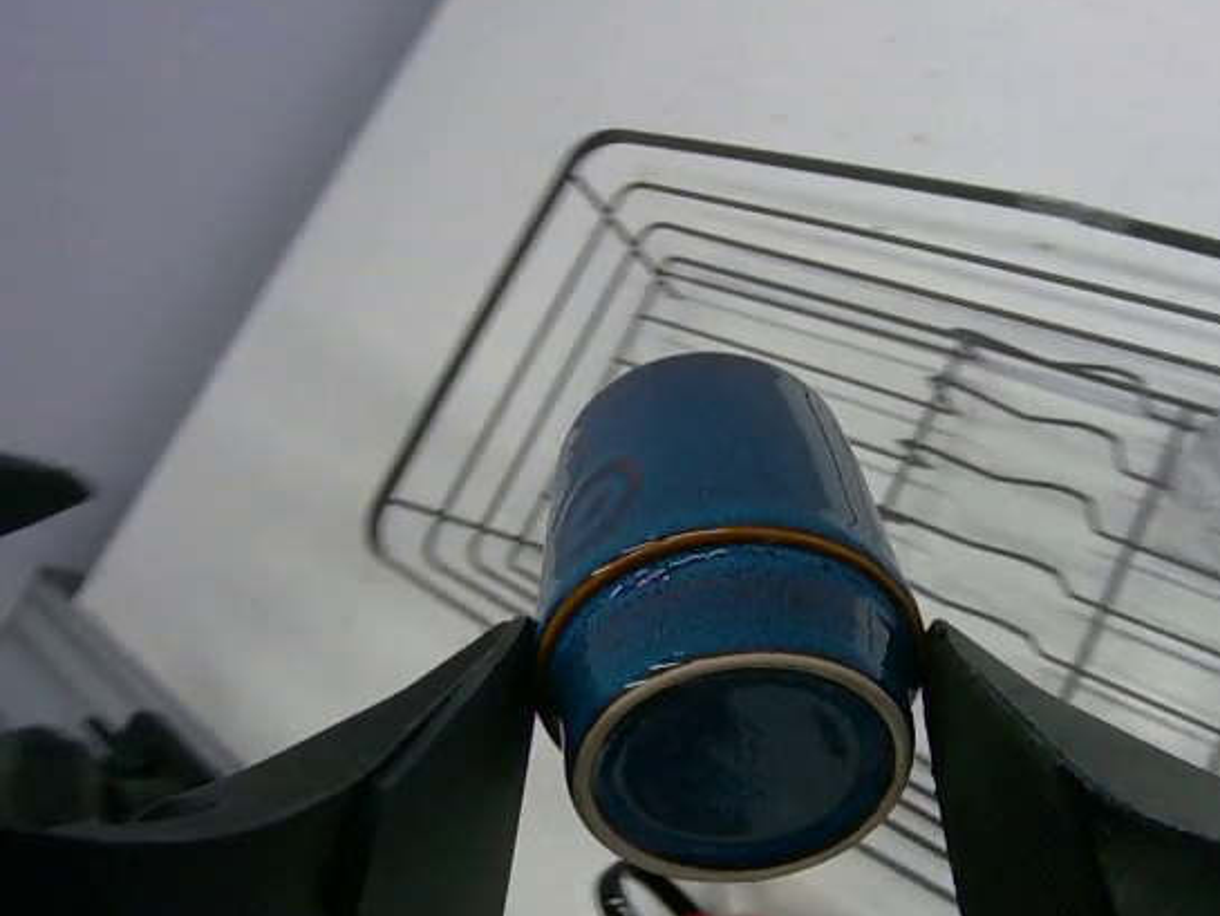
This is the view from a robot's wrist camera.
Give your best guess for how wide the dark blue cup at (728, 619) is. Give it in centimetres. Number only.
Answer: 6
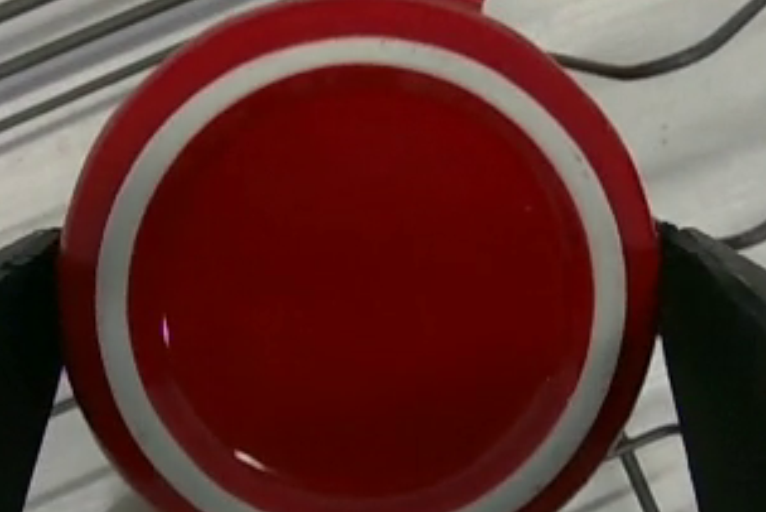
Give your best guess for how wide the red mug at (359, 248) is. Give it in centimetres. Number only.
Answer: 8
